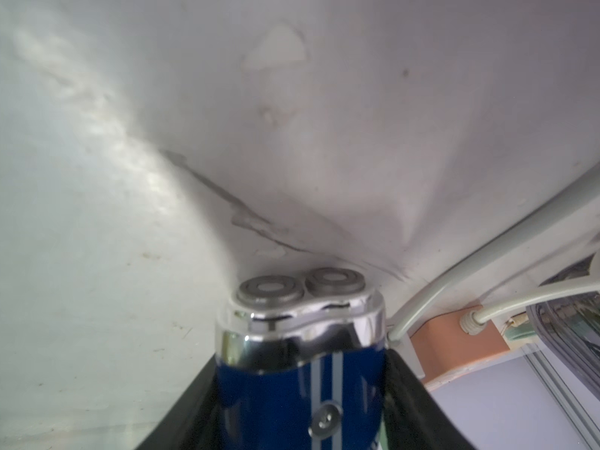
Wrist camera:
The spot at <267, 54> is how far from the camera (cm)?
4.4 cm
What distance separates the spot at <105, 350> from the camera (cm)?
10.9 cm
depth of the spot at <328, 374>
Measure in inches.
2.7 in
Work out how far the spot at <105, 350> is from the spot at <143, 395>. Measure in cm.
7.6 cm
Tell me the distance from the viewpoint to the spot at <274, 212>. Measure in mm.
71 mm
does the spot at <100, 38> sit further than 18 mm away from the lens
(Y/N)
Y
